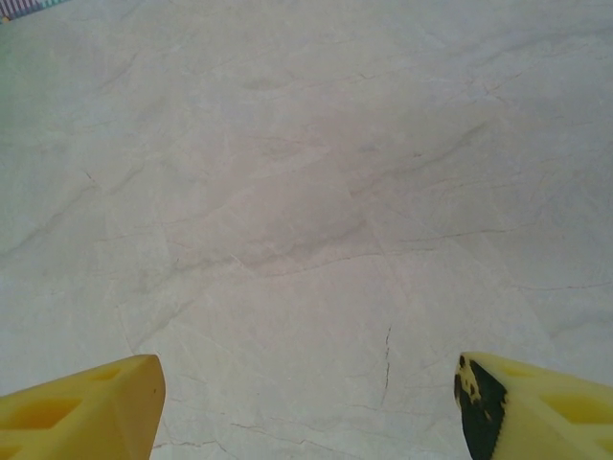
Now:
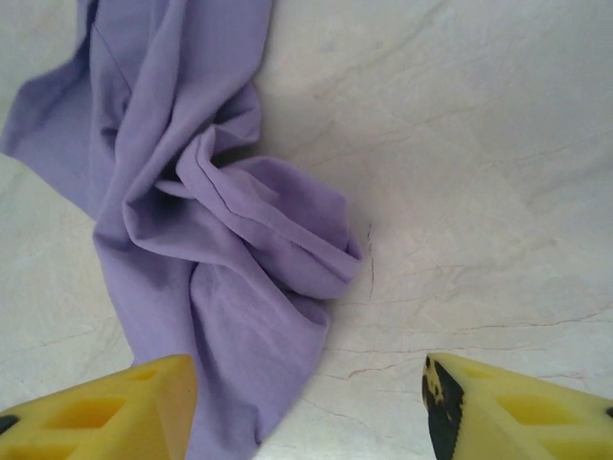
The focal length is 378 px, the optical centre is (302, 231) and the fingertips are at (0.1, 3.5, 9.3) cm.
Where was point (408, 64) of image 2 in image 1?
[443, 178]
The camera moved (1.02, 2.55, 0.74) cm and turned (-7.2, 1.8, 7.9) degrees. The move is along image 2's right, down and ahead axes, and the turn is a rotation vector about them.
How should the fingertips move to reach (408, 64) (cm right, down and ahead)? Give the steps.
In image 1: (443, 178)
Lens distortion: small
Without the rotation = (443, 178) rotated by (7.2, -1.8, -7.9) degrees = (421, 111)
Disparity in y = 111 − 64 = 47 px
Pixels from centre = 111 − 231 = -120 px
Depth = (focal length × move down − pixels from centre × move ahead) / disparity = (378 × 2.55 − (-120) × 0.74) / 47 = (963.9 − (-88.8)) / 47 = 1052.7 / 47 = 22.4 cm
Right of the camera = (x − centre x) × depth / focal length = (408 − 302) × 22.4 / 378 = 6.3 cm
Down from the camera = (y − centre y) × depth / focal length = (64 − 231) × 22.4 / 378 = -9.9 cm
From the fingertips = (right, down, depth) − fingertips = (6.3, -9.9, 22.4) − (0.1, 3.5, 9.3) = (6.2, -13.4, 13.1) cm
Between the fingers? no
